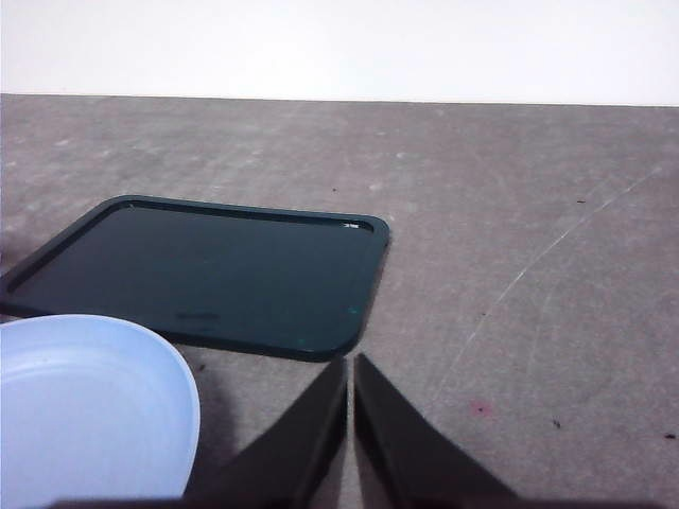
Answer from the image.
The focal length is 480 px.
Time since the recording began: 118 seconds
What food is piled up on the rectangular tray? There is no food on the rectangular tray; it is empty.
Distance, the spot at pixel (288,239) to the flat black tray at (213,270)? It's about 66 millimetres.
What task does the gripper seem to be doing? Unclear, perhaps handling the tray or plate
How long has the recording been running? 118 seconds
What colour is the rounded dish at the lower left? White with a bluish tint
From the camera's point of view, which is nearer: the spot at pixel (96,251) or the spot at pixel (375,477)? The spot at pixel (375,477), it seems.
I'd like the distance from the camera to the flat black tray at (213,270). Maybe 354 millimetres.
